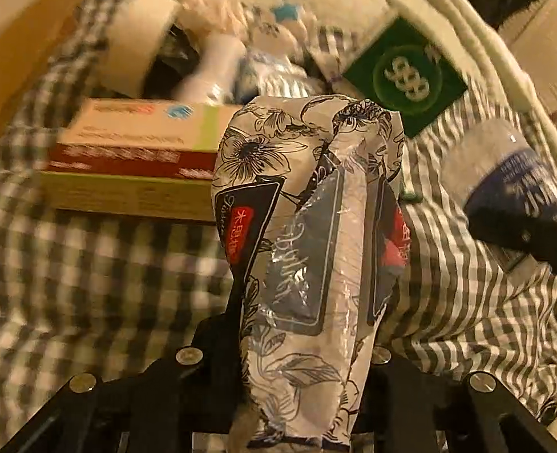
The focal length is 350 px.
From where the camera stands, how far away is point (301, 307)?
2.88 inches

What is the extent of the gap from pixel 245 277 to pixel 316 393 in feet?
0.109

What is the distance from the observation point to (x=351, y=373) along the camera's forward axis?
7.1 centimetres

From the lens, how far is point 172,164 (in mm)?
164

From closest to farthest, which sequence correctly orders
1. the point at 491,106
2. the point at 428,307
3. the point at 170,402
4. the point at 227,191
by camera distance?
the point at 170,402 < the point at 227,191 < the point at 428,307 < the point at 491,106

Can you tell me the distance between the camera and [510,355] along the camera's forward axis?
0.754ft

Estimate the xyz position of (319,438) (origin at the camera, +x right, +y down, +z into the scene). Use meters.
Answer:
(0.008, 0.045, 0.064)

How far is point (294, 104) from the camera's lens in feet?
0.326

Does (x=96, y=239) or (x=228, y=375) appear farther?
(x=96, y=239)

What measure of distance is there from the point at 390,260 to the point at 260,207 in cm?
3.5

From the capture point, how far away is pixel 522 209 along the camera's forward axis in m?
0.136

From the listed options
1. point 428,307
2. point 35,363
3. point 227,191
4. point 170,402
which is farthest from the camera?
point 428,307

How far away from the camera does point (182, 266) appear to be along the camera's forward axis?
177 millimetres

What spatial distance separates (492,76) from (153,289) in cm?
51.9

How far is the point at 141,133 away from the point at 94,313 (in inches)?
3.96

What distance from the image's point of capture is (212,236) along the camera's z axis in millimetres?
187

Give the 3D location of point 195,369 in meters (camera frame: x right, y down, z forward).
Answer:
(-0.020, 0.036, 0.080)

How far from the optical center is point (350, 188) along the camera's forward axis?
0.266 ft

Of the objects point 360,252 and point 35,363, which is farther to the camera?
point 35,363

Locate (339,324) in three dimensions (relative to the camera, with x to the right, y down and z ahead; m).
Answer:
(0.013, 0.020, 0.070)

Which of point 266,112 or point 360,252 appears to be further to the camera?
point 266,112

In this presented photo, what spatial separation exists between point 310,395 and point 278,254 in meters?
0.032
